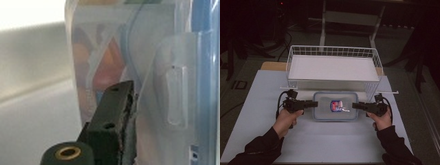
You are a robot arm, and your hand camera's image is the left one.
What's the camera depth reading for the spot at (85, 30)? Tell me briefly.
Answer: 5.6 inches or so.
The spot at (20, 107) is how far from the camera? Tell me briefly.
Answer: Looks like 7.7 inches.
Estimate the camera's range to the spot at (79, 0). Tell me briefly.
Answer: Maybe 5.7 inches.
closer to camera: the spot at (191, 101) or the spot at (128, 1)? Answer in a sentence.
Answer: The spot at (191, 101) is closer.
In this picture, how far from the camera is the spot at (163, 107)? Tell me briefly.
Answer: Roughly 4.2 inches from the viewpoint.
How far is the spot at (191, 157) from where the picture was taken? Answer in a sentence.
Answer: It's about 4.0 inches away.
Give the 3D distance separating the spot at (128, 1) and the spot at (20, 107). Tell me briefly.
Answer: Best guess: 4.4 inches.
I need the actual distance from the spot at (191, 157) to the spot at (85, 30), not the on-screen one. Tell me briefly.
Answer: Straight line: 3.0 inches.
